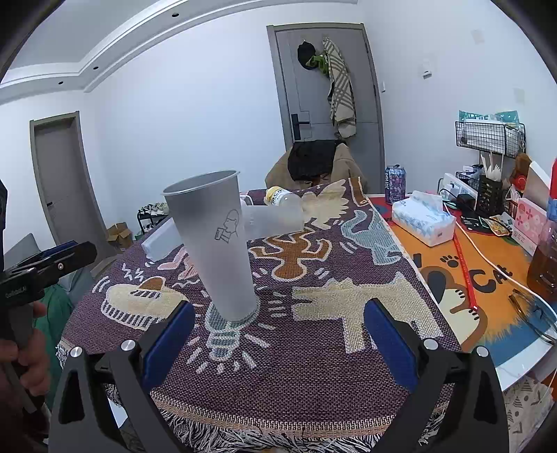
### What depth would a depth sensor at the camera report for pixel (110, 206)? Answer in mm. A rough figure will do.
2129 mm

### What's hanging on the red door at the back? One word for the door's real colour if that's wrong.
Grey

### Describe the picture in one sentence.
A tall grey bin with a small figure logo stands on a dark patterned cloth covering a table, with a cluttered side table on the right and grey doors in the white walls behind.

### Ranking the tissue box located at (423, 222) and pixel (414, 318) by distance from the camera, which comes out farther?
the tissue box located at (423, 222)

